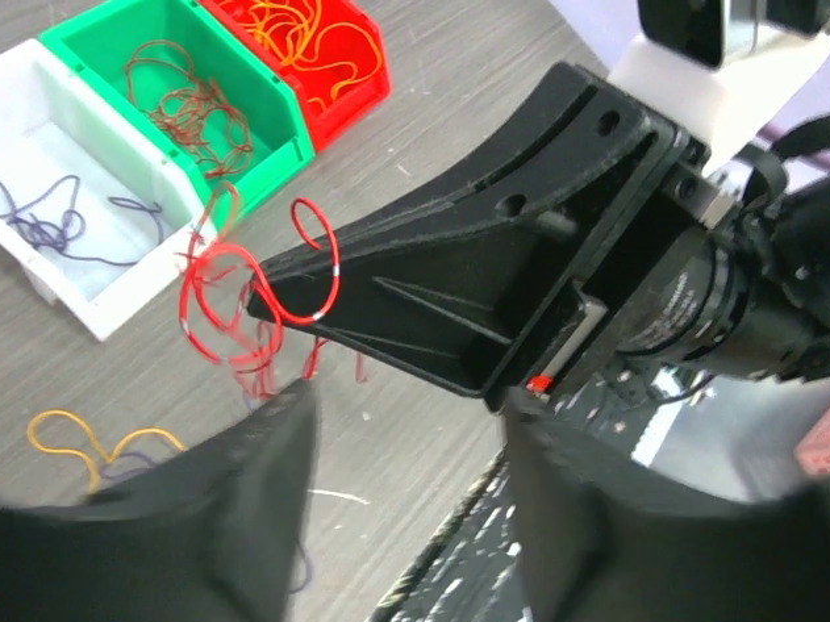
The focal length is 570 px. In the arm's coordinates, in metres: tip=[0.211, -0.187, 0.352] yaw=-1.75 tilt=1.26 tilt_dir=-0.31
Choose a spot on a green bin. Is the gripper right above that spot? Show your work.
Green bin: pixel (96, 40)
Where the gripper would land: (255, 485)
Error right in the picture ≈ -0.161 m
Error up in the picture ≈ 0.321 m
Picture right, in the arm's axes = (cos(yaw), sin(yaw)) = (cos(-1.75), sin(-1.75)) = (-0.178, -0.984)
Picture up, in the arm's axes = (-sin(yaw), cos(yaw)) = (0.984, -0.178)
Move = error right · picture right + error up · picture up = -0.161 · (-0.178, -0.984) + 0.321 · (0.984, -0.178) = (0.345, 0.101) m
New position = tip + move = (0.211, -0.187) + (0.345, 0.101) = (0.556, -0.086) m
Distance to move = √(0.345² + 0.101²) = 0.359 m
Lined up (within 0.02 m)? 0.359 ≥ 0.02, so no
